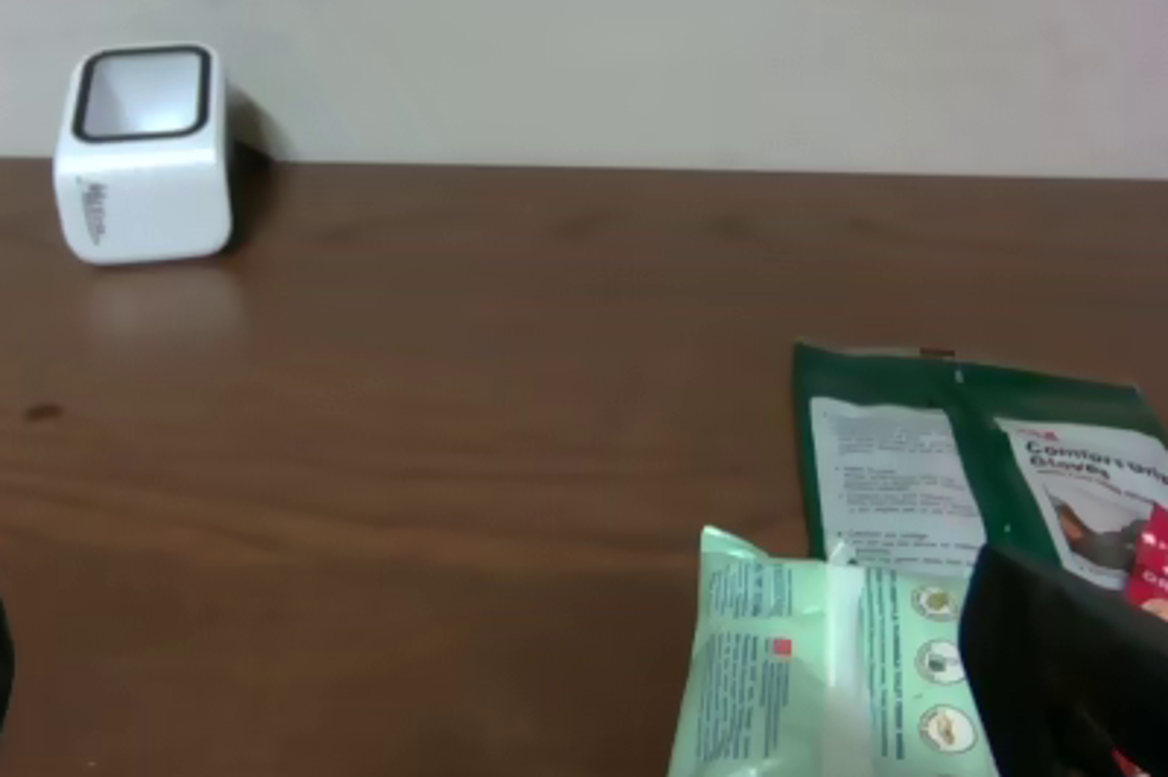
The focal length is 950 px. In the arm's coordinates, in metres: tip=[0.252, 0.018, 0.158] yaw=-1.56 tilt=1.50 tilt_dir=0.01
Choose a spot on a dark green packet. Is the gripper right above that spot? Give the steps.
Dark green packet: at (988, 462)
Going straight down, the gripper lands: below the image
Offset right in the image ≈ 0.183 m
Offset up in the image ≈ 0.204 m
Image right, in the arm's axes = (cos(yaw), sin(yaw)) = (cos(-1.56), sin(-1.56)) = (0.011, -1.000)
Image up, in the arm's axes = (-sin(yaw), cos(yaw)) = (1.000, 0.011)
Move = offset right * image right + offset up * image up = 0.183 * (0.011, -1.000) + 0.204 * (1.000, 0.011) = (0.206, -0.181) m
Target = tip + move = (0.252, 0.018) + (0.206, -0.181) = (0.458, -0.163) m
Distance to move = sqrt(0.206^2 + (-0.181)^2) = 0.274 m
Lined up (within 0.02 m)? 0.274 >= 0.02, so no
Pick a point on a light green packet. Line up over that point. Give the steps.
Light green packet: at (842, 696)
Going straight down, the gripper lands: below the image
Offset right in the image ≈ 0.093 m
Offset up in the image ≈ 0.100 m
Image right, in the arm's axes = (cos(yaw), sin(yaw)) = (cos(-1.56), sin(-1.56)) = (0.011, -1.000)
Image up, in the arm's axes = (-sin(yaw), cos(yaw)) = (1.000, 0.011)
Move = offset right * image right + offset up * image up = 0.093 * (0.011, -1.000) + 0.100 * (1.000, 0.011) = (0.101, -0.092) m
Target = tip + move = (0.252, 0.018) + (0.101, -0.092) = (0.353, -0.074) m
Distance to move = sqrt(0.101^2 + (-0.092)^2) = 0.137 m
Lined up before moving (within 0.02 m)? 0.137 >= 0.02, so no
